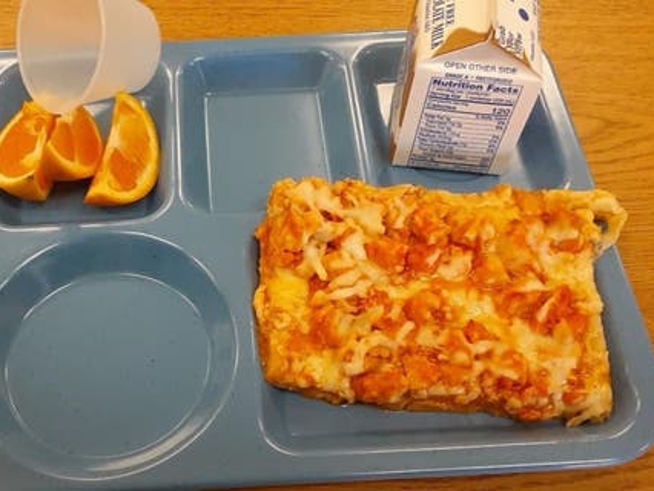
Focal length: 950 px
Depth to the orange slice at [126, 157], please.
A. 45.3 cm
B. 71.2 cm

A. 45.3 cm

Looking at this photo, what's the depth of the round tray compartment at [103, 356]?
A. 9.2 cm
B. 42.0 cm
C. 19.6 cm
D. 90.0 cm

B. 42.0 cm

